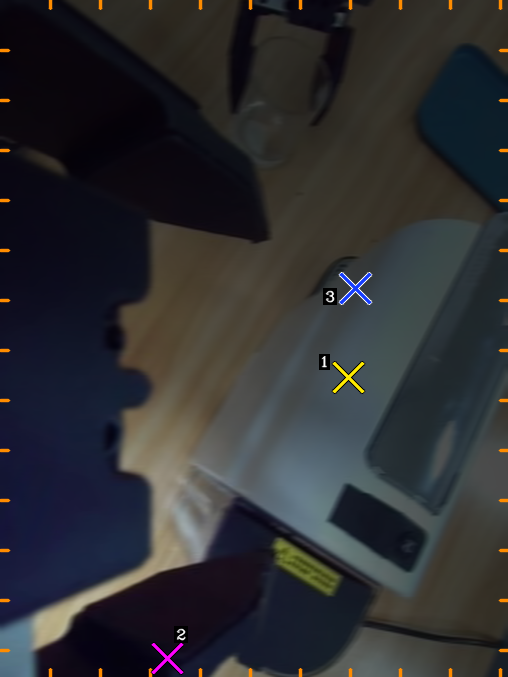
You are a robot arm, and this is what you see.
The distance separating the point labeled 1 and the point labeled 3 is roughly 3.0 in.
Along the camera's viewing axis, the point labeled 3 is 10.4 in out.
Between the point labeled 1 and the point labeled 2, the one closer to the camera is the point labeled 2.
